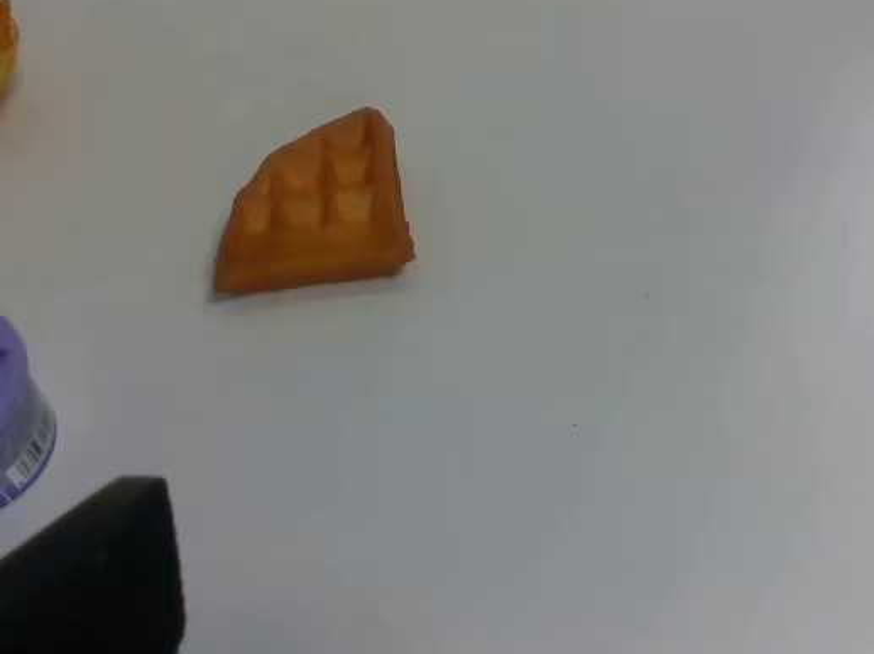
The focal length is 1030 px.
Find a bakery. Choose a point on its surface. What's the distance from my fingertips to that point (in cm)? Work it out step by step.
Where the fingertips would meet: pixel (565, 545), depth: about 12.0 cm
Bakery: pixel (318, 207), depth: about 45.5 cm
Ahead = object depth - fingertip depth = 45.5 - 12.0 = 33.5 cm
Right of the fingertips: about -10.2 cm
Down from the fingertips: about -6.6 cm
Total distance = sqrt(ahead^2 + right^2 + down^2) = sqrt(33.5^2 + (-10.2)^2 + (-6.6)^2) = 35.6 cm
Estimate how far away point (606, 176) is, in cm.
51.0
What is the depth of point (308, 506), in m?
0.401
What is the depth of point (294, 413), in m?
0.425
